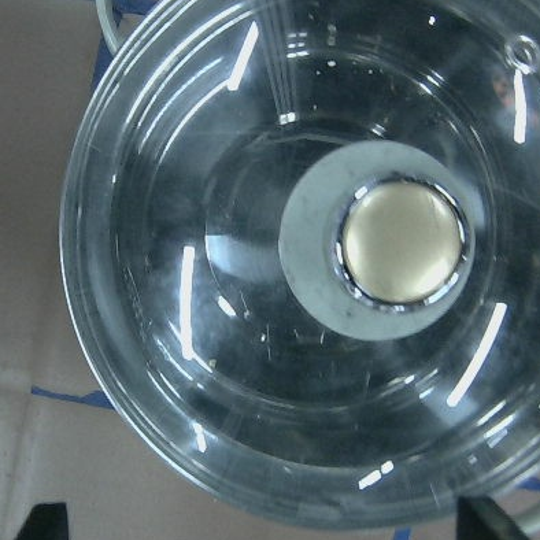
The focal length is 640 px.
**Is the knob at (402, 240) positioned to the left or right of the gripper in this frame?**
The knob at (402, 240)? right.

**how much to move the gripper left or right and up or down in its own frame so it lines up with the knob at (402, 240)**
You'd move 4.7 cm right and 6.7 cm up.

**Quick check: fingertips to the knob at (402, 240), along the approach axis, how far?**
4.4 cm more.

